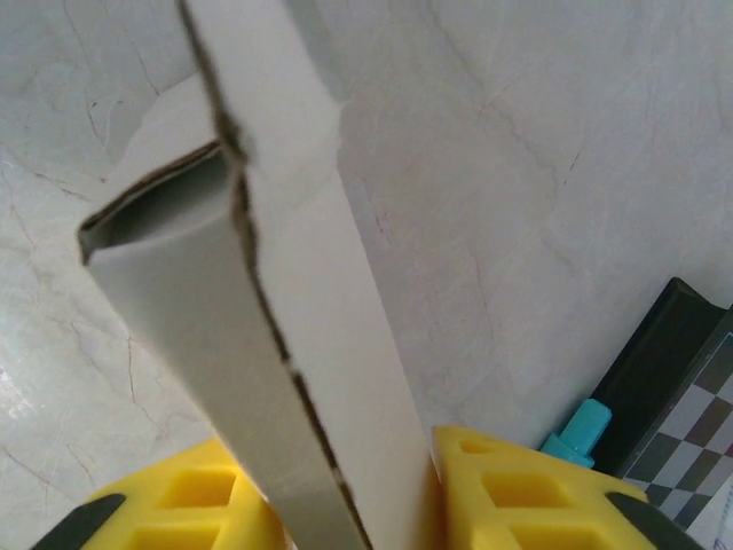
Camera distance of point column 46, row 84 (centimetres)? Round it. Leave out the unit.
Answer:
14
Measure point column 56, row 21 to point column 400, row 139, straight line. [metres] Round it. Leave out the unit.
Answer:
0.12
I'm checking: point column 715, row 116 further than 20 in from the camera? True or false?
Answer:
False
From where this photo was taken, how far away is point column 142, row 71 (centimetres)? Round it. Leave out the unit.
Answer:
15
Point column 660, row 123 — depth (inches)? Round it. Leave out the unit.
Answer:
10
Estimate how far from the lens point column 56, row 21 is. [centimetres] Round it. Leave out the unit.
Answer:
13
